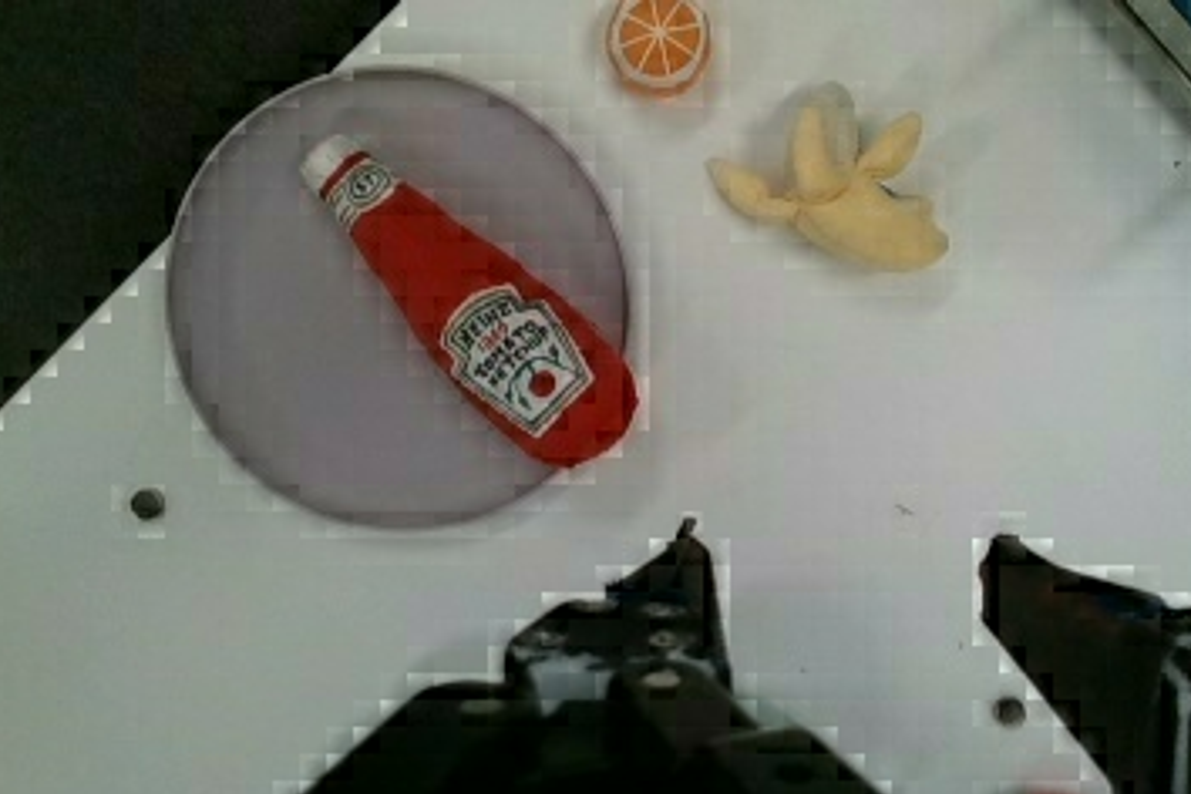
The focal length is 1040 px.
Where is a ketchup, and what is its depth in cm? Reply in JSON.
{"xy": [469, 307], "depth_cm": 50.1}
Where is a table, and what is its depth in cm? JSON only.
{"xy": [967, 388], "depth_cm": 58.2}
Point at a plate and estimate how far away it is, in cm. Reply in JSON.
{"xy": [274, 405], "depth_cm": 55.4}
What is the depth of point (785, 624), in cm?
57.3
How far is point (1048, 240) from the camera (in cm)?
58.6
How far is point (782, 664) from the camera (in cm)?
57.2
